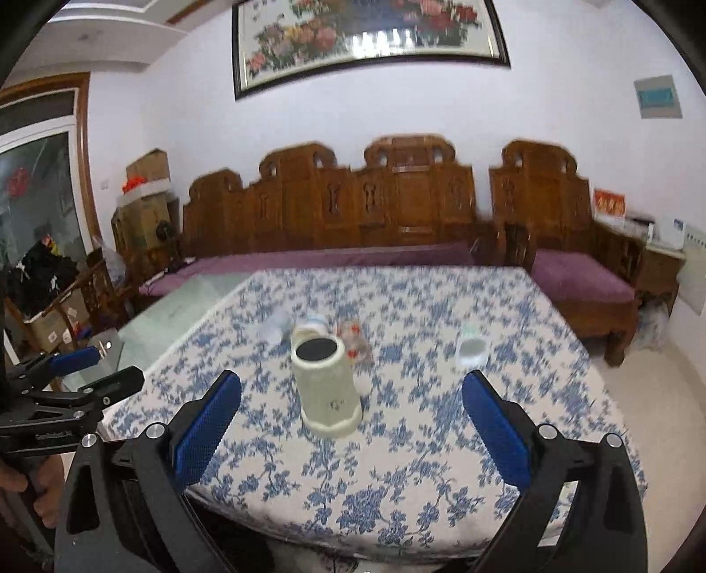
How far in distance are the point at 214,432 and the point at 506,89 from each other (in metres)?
1.892

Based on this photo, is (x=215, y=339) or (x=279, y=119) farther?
(x=279, y=119)

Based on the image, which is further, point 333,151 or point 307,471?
point 333,151

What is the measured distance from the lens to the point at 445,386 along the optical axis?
42.0 centimetres

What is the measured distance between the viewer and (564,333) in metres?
0.482

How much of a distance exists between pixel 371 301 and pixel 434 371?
0.308 metres

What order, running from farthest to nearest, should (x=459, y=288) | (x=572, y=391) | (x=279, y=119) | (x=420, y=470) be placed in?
(x=279, y=119) → (x=459, y=288) → (x=572, y=391) → (x=420, y=470)

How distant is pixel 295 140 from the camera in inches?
61.69

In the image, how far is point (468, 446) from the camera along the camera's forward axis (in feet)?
0.996

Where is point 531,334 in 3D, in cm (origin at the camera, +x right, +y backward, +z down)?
(39.5, -50.4, 10.1)

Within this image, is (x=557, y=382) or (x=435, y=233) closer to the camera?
(x=557, y=382)

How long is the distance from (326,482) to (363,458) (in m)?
0.061

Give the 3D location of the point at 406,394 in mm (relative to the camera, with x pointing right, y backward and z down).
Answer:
(88, -416, 176)

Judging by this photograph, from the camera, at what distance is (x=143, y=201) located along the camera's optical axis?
62.78 inches

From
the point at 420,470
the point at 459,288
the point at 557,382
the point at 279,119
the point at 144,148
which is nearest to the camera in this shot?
the point at 420,470

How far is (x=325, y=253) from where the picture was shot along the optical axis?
1.566 meters

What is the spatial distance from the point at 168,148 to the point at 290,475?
261.5 cm

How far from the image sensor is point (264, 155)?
1649 mm

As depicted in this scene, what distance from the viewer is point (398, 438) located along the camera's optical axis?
1.110ft

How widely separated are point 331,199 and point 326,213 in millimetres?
93

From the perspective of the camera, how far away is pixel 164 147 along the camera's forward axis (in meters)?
1.792

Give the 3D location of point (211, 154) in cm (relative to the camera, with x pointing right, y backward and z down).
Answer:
(-108.4, -172.8, -103.5)

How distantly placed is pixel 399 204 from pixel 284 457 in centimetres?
142.6
